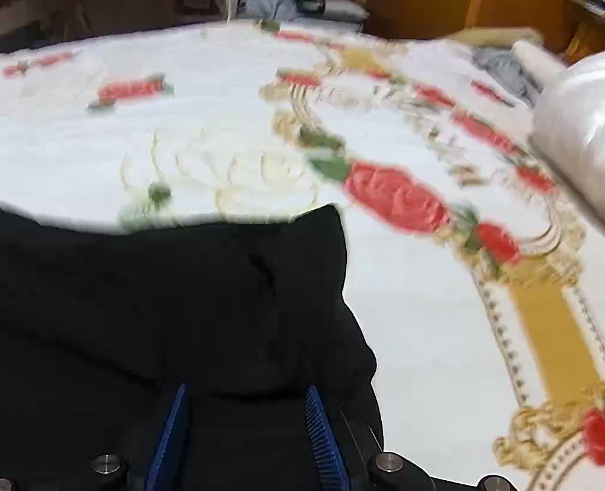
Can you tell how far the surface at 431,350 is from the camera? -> around 205 millimetres
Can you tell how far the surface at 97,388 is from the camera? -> around 124 millimetres
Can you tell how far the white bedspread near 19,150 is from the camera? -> around 294 millimetres
